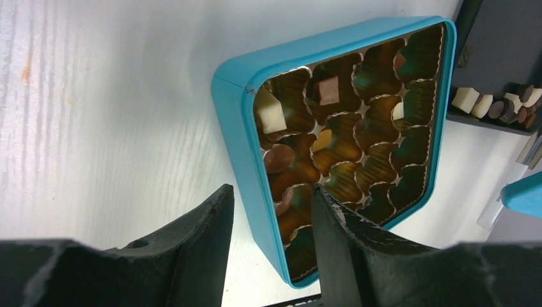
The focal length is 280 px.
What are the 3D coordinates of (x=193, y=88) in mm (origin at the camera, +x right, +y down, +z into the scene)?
(-54, -43, 181)

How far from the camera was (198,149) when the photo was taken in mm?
199

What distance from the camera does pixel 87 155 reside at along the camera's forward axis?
0.164 meters

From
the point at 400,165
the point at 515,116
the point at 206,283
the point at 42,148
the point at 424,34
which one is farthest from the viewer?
the point at 515,116

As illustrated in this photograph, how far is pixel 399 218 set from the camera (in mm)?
269

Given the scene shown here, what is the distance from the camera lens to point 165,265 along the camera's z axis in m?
0.054

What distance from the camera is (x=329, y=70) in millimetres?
186

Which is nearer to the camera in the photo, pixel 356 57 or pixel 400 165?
pixel 356 57

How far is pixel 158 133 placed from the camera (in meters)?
0.180

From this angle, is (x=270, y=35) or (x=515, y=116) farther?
(x=515, y=116)

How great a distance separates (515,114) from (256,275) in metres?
0.454

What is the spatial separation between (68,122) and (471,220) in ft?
2.176

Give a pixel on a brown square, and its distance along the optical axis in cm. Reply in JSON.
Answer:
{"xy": [328, 89], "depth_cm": 19.3}

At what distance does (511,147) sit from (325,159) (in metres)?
0.493

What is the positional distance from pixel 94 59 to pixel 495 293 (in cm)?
18.3

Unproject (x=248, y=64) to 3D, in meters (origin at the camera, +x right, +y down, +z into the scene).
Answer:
(-0.016, -0.053, 0.163)

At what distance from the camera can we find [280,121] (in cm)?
18.1

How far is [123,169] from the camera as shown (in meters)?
0.177
